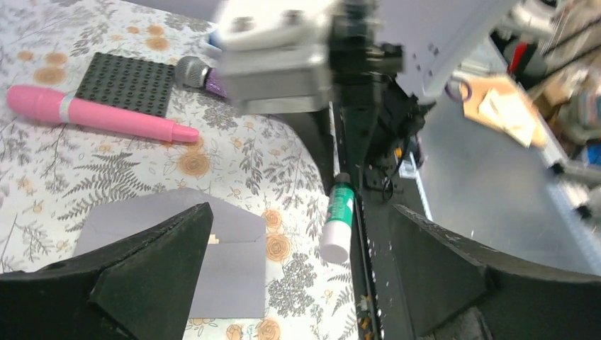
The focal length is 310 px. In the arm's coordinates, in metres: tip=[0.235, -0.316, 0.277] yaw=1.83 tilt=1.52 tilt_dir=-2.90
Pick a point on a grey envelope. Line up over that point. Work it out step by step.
Grey envelope: at (230, 287)
Where the gripper would land: (236, 321)
Offset right in the image: about -0.012 m
Offset up in the image: about 0.036 m
Image right, in the arm's axes = (cos(yaw), sin(yaw)) = (cos(1.83), sin(1.83)) = (-0.256, 0.967)
Image up, in the arm's axes = (-sin(yaw), cos(yaw)) = (-0.967, -0.256)
Move = offset right * image right + offset up * image up = -0.012 * (-0.256, 0.967) + 0.036 * (-0.967, -0.256) = (-0.032, -0.021) m
Target = tip + move = (0.235, -0.316) + (-0.032, -0.021) = (0.203, -0.337) m
Length of the move = sqrt((-0.032)^2 + (-0.021)^2) = 0.038 m
Lined up before the move (within 0.02 m)? 0.038 >= 0.02, so no
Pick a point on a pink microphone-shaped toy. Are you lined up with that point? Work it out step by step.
Pink microphone-shaped toy: at (40, 103)
Where the gripper would land: (236, 321)
Offset right in the image: about -0.289 m
Offset up in the image: about 0.234 m
Image right, in the arm's axes = (cos(yaw), sin(yaw)) = (cos(1.83), sin(1.83)) = (-0.256, 0.967)
Image up, in the arm's axes = (-sin(yaw), cos(yaw)) = (-0.967, -0.256)
Move = offset right * image right + offset up * image up = -0.289 * (-0.256, 0.967) + 0.234 * (-0.967, -0.256) = (-0.152, -0.339) m
Target = tip + move = (0.235, -0.316) + (-0.152, -0.339) = (0.083, -0.655) m
Length of the move = sqrt((-0.152)^2 + (-0.339)^2) = 0.372 m
Lined up (within 0.02 m)? 0.372 >= 0.02, so no
